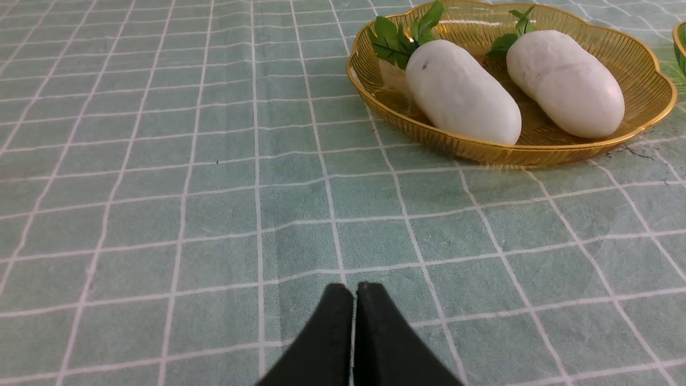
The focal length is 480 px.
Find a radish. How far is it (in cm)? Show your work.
Location: (465, 102)
Edges: (416, 103), (474, 59)
Span in pixels = √((474 - 416)² + (103 - 59)²) = 73 px
Physical span ≈ 5.2 cm
Depth = focal length · physical span / span in pixels = 480 · 5.2 / 73 = 34.2 cm
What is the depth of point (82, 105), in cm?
41.1
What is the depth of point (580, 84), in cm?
34.4
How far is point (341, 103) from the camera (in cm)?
40.9
